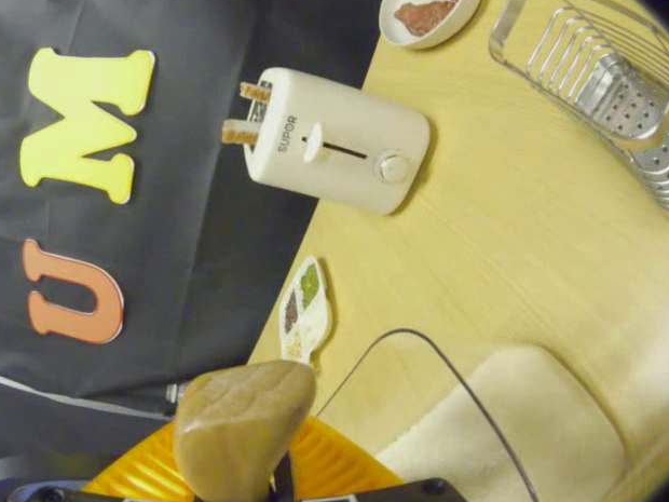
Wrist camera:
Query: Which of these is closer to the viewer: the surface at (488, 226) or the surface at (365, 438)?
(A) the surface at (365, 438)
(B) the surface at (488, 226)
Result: (B)
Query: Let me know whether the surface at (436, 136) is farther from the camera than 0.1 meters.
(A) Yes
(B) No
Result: (A)
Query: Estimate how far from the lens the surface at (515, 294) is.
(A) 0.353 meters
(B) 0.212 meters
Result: (B)
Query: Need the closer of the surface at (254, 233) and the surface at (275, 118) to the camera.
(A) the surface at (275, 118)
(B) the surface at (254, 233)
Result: (A)
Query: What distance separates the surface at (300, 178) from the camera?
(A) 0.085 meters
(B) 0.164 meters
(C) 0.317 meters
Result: (C)
